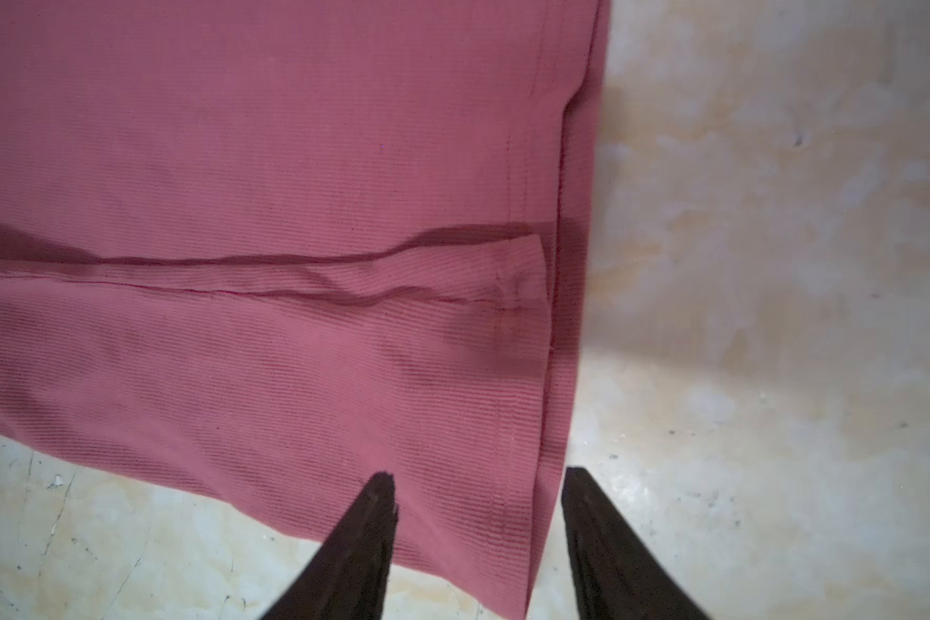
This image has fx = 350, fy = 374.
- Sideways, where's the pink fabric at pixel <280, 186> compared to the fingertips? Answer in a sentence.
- Taken left-right from the claw, the pink fabric at pixel <280, 186> is located 3.1 inches left.
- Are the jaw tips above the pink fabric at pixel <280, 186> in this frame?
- No.
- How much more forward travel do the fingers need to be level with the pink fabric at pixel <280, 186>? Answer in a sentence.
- Along where the gripper points, the separation between its tips and the pink fabric at pixel <280, 186> is 3.5 inches.
